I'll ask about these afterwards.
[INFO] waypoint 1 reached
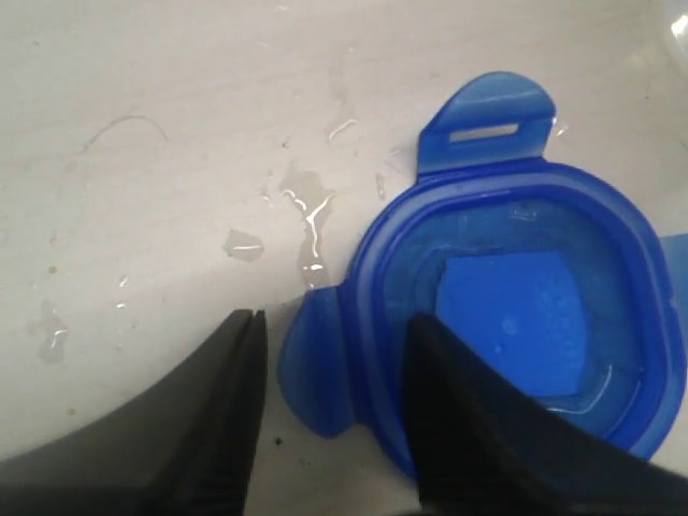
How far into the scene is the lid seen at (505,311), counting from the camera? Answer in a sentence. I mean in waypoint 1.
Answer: The camera is separated from the lid seen at (505,311) by 136 millimetres.
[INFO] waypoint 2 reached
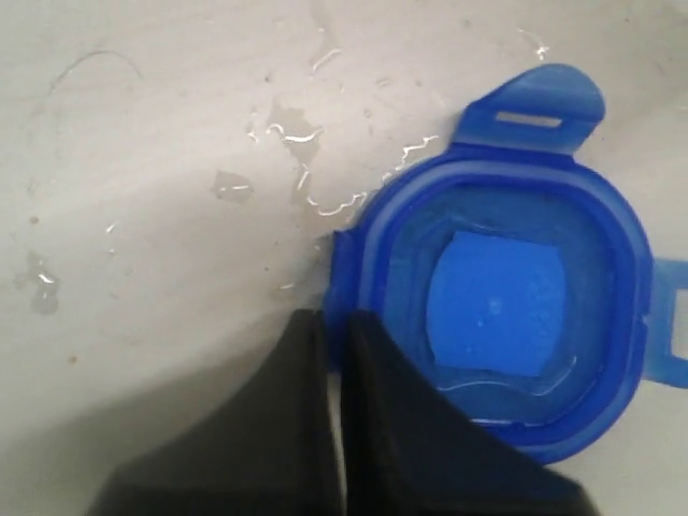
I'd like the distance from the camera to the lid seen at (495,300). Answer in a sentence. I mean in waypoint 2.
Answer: The distance from the camera to the lid seen at (495,300) is 139 millimetres.
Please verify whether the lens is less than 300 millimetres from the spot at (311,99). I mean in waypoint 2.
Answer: yes
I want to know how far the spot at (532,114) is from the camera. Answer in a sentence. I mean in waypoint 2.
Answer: The camera sees the spot at (532,114) at a depth of 137 millimetres.
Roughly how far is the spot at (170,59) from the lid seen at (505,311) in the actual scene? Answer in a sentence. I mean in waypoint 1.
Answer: Measured point to point, the spot at (170,59) and the lid seen at (505,311) are 111 millimetres apart.
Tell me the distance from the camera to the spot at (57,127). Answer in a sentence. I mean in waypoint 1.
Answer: From where the picture was taken, the spot at (57,127) is about 140 millimetres away.
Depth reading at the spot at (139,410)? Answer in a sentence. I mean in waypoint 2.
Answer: The camera is separated from the spot at (139,410) by 133 millimetres.
